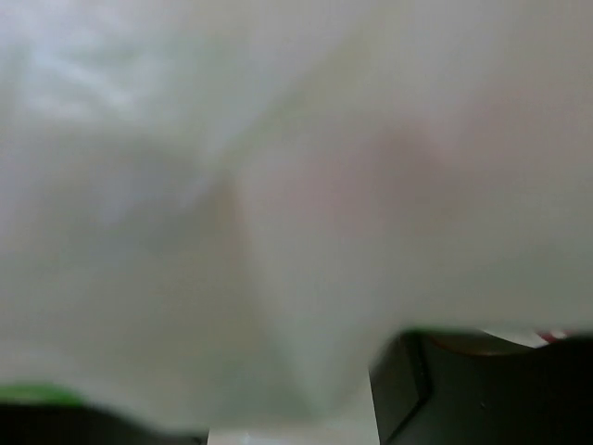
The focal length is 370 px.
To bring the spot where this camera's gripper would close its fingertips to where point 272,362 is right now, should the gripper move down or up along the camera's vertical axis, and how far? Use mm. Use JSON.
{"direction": "down", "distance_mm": 41}

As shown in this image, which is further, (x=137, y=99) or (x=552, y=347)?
(x=137, y=99)

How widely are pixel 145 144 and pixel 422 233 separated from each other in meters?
0.136

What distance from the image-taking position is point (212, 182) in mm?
171

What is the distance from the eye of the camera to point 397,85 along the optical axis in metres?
0.185

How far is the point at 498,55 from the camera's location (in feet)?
0.630

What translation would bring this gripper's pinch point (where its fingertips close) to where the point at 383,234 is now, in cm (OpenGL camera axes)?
(4.2, 1.4, -2.1)

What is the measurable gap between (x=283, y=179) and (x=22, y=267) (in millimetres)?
120

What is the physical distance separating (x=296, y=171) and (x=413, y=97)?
7.3 centimetres

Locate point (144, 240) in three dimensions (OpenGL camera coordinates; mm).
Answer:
(-67, -10, -164)

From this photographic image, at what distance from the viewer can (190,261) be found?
164 millimetres

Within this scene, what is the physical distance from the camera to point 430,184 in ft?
0.585

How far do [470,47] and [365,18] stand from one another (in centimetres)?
5.8

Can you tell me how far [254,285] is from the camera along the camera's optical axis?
6.39 inches

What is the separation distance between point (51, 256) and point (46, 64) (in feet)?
0.291

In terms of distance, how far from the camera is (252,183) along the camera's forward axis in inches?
6.78

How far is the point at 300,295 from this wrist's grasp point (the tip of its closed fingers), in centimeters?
1.8

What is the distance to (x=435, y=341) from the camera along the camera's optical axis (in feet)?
0.227

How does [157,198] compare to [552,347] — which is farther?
[157,198]

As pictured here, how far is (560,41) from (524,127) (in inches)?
2.18

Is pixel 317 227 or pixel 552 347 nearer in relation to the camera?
pixel 552 347

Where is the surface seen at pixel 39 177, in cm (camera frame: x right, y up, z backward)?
(-11.2, 1.8, -15.9)

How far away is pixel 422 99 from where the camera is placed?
18.6 cm

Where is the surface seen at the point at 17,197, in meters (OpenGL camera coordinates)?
(-0.120, 0.010, -0.156)

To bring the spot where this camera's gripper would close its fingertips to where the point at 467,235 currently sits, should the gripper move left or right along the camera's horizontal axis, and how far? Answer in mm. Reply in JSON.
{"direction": "right", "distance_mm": 83}
